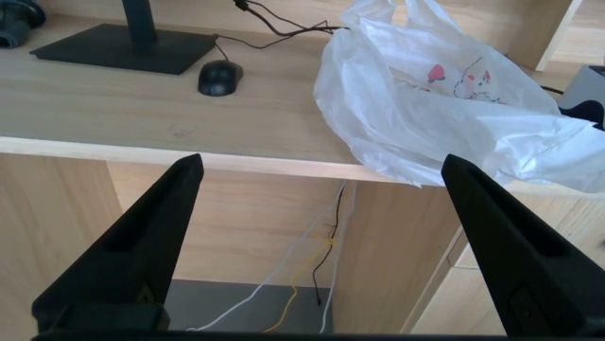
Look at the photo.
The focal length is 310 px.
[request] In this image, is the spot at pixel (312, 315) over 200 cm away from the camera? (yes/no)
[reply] no
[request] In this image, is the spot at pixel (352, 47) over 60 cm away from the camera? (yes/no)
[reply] no
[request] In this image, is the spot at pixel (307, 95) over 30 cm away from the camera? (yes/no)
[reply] yes
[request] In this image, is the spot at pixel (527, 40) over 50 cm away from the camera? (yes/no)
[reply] yes
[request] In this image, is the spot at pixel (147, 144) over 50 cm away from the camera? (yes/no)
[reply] no
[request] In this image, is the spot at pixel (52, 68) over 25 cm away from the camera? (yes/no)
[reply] yes
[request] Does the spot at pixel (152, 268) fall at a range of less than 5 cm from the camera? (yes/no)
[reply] no
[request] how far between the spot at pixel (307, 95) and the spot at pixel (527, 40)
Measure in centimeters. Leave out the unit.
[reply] 57.4
